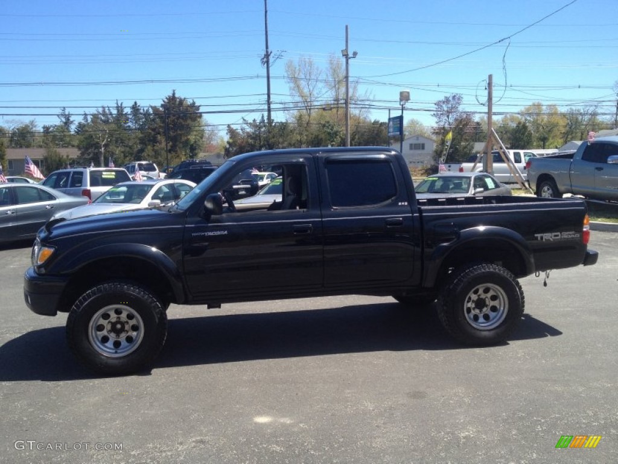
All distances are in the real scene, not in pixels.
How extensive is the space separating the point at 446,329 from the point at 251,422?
2481 mm

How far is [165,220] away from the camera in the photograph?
17.5ft

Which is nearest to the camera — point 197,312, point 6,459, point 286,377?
point 6,459

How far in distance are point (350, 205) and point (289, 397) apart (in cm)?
198

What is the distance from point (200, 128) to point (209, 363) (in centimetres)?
6530

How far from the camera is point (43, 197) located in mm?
14008

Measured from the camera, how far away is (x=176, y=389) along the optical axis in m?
4.89

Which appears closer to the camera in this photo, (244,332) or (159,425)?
(159,425)

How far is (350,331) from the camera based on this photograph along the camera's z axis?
21.3ft

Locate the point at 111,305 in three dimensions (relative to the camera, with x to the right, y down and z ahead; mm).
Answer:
(-1762, 656, 5180)

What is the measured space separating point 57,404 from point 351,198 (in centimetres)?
317

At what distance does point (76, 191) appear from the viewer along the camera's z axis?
16.6m

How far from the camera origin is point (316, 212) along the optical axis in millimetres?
5562

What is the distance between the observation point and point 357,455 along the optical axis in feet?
12.3

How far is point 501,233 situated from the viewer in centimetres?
577

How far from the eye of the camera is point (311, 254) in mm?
5492

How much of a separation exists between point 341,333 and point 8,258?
8892mm

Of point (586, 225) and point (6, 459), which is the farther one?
point (586, 225)

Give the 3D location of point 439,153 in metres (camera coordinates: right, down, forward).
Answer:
(11.77, -7.13, 52.41)

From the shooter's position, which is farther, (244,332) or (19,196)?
(19,196)

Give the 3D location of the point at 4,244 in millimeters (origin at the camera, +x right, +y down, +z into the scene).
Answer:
(-7391, 300, 14062)

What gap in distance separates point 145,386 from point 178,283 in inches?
36.8

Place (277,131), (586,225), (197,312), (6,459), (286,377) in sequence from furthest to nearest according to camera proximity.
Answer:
(277,131) > (197,312) > (586,225) > (286,377) > (6,459)
